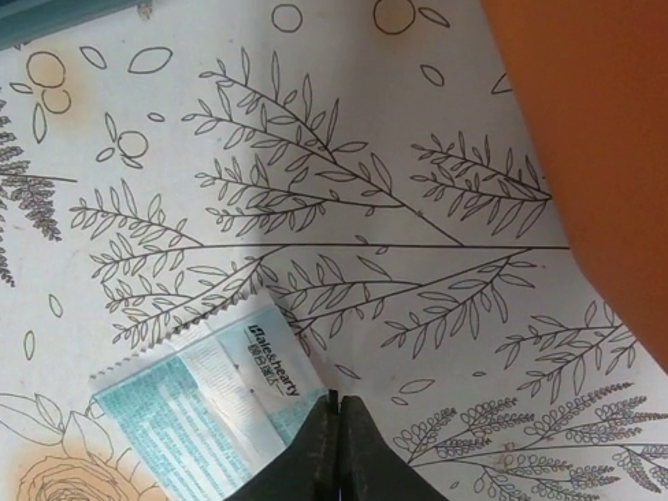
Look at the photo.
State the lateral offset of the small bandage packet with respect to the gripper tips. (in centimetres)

That's 3.6 cm left.

